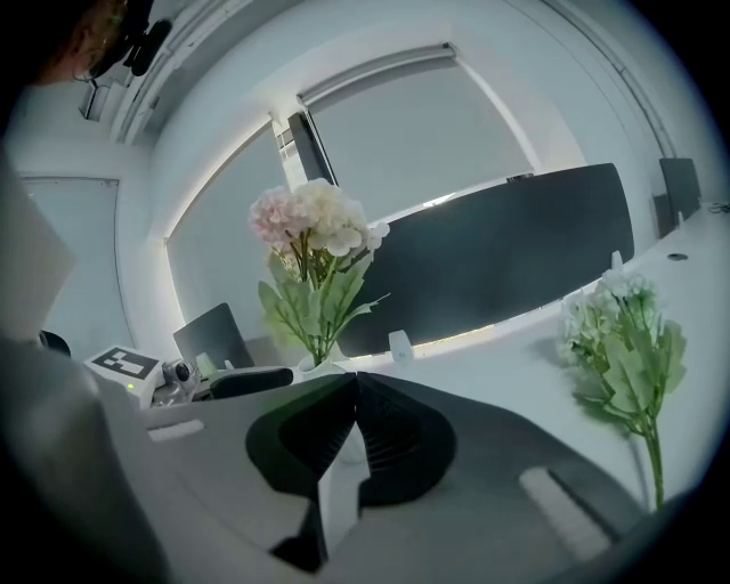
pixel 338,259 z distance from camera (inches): 5
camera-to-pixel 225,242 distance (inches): 26
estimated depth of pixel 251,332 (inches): 27
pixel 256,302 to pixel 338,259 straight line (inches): 27
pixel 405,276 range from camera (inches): 12
